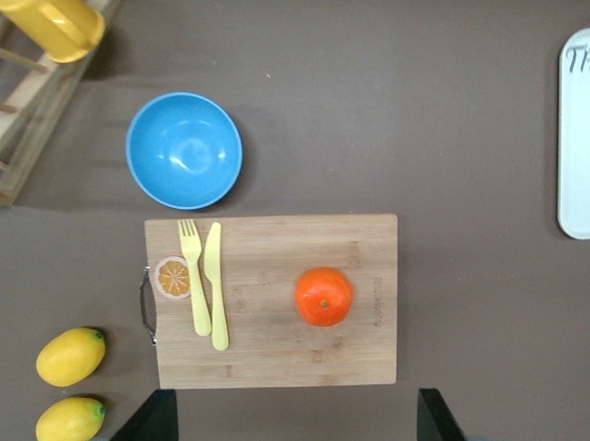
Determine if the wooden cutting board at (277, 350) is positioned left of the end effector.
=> Yes
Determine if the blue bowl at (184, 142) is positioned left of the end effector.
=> Yes
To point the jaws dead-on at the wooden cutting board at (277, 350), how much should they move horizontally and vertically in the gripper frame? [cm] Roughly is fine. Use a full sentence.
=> The sideways and vertical offset from the gripper's axis to the wooden cutting board at (277, 350) is 5 centimeters left and 12 centimeters down.
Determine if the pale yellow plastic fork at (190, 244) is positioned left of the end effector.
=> Yes
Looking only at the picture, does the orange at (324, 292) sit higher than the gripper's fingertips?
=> Yes.
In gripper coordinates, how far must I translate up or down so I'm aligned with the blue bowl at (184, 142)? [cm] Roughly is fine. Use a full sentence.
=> For the arm to point straight at the blue bowl at (184, 142), its up/down shift in gripper coordinates is 16 centimeters up.
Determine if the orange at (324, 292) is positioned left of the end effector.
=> No
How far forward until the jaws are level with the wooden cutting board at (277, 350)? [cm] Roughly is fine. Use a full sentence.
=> The along-axis distance from the fingertips to the wooden cutting board at (277, 350) works out to 38 centimeters.
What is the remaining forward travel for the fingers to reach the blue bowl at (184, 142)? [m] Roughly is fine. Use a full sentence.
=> The fingertips would draw level with the blue bowl at (184, 142) after a forward move of 0.36 meters.
